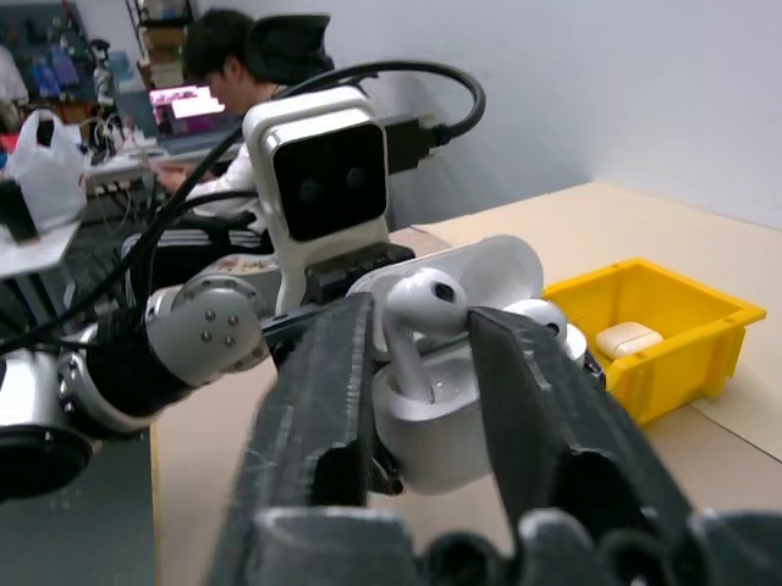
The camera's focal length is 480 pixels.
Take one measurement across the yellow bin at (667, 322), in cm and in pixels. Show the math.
Real size ≈ 12.5 cm
Edges: (625, 261), (717, 394)
Size in the image = √((717 - 625)² + (394 - 261)²) = 162 px
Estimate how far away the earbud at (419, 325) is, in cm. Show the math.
Real size ≈ 2.6 cm
Edges: (397, 378), (443, 272)
Size in the image = √((443 - 397)² + (378 - 272)²) = 116 px
Distance from the camera = focal length × real size / size in the image = 480 × 2.6 / 116 = 10.8 cm
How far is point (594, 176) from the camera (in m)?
0.87
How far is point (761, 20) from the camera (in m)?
0.59
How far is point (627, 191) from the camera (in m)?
0.82
